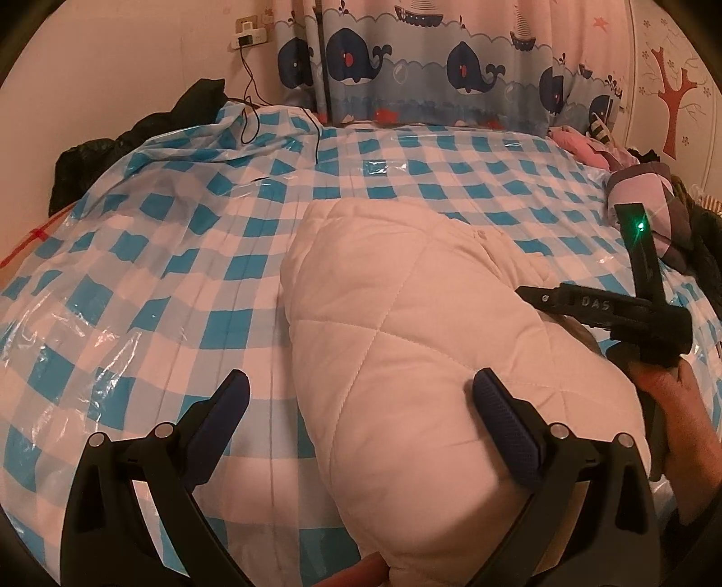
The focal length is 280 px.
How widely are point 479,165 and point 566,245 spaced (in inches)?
13.61

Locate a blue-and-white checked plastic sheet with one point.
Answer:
(158, 253)

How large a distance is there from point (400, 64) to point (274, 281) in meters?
0.924

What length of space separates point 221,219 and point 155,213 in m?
0.126

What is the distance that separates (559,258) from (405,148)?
477 millimetres

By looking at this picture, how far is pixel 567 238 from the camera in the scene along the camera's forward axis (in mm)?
417

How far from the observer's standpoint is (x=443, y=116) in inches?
34.99

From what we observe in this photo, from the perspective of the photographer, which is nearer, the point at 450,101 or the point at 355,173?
the point at 355,173

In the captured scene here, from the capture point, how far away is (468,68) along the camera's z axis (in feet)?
2.455

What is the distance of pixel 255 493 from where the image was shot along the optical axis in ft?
0.522

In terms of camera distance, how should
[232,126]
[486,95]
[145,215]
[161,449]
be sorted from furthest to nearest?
1. [486,95]
2. [232,126]
3. [145,215]
4. [161,449]

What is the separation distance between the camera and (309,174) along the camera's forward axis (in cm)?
58.2

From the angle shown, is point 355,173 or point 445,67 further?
point 445,67

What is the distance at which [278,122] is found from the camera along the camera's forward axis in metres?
0.601

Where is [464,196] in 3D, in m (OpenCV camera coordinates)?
(0.226, -0.216, 0.549)

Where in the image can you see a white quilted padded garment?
(406, 343)

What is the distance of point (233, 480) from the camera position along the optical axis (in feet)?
0.540

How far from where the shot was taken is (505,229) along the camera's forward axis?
0.448 meters

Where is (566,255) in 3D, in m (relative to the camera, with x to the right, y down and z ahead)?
(0.353, -0.069, 0.379)
